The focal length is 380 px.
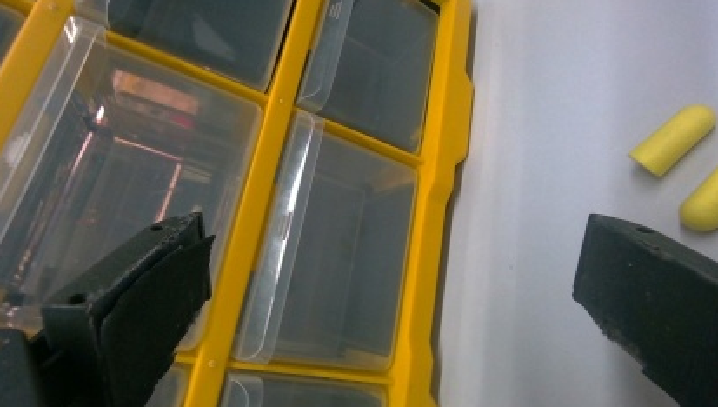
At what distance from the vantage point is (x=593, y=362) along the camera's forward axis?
0.446ft

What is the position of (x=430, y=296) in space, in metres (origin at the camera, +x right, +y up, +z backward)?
(0.038, -0.050, -0.204)

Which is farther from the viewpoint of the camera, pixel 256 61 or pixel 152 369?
pixel 256 61

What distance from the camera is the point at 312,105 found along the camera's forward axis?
0.629 feet

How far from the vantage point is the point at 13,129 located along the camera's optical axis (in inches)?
5.28

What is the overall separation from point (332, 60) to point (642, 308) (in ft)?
0.561

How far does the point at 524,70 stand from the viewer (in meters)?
0.208

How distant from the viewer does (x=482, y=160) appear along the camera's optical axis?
21.8 centimetres

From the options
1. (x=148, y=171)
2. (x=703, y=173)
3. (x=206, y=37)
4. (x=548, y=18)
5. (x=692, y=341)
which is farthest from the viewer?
(x=548, y=18)

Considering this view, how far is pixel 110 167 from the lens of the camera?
0.497ft

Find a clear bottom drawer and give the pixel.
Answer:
(332, 254)

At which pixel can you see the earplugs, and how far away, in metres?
(675, 140), 0.124 metres

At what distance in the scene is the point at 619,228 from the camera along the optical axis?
0.078 meters

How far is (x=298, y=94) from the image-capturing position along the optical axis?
194 mm

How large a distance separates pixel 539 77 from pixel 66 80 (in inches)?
8.41

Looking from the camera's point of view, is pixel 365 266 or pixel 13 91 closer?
pixel 13 91

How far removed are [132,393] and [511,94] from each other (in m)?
0.215

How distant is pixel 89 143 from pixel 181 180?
3.6cm

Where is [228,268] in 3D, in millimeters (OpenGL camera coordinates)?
(-56, -28, -161)
